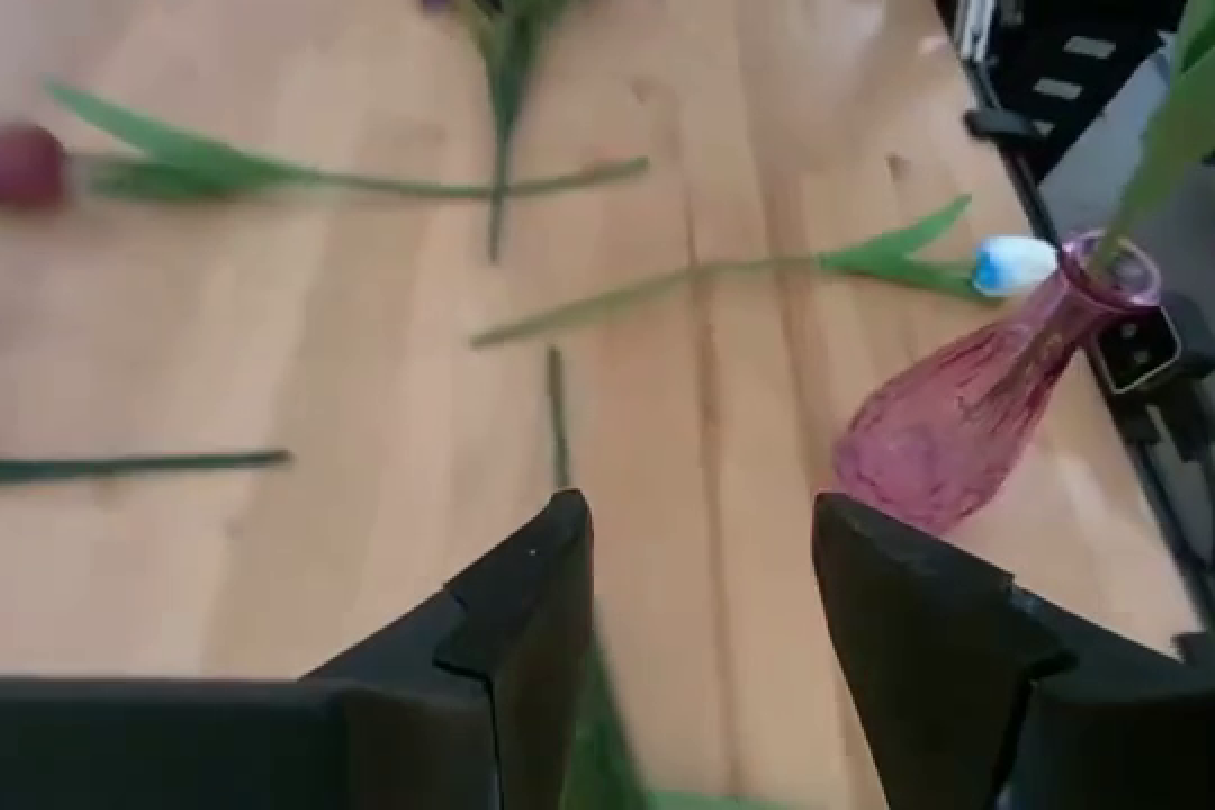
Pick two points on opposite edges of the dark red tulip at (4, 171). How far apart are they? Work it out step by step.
Real size ~ 3.6 cm
Opposite edges: (4, 124), (4, 205)
Size in the image = 205 - 124 = 81 px
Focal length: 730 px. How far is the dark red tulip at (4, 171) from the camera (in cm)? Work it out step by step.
Distance = focal length * real size / size in the image = 730 * 3.6 / 81 = 32.4 cm
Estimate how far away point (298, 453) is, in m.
0.297
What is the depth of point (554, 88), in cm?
45.4
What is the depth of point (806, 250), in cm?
41.9
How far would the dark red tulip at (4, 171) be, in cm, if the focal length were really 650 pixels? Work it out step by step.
Distance = focal length * real size / size in the image = 650 * 3.6 / 81 = 28.9 cm
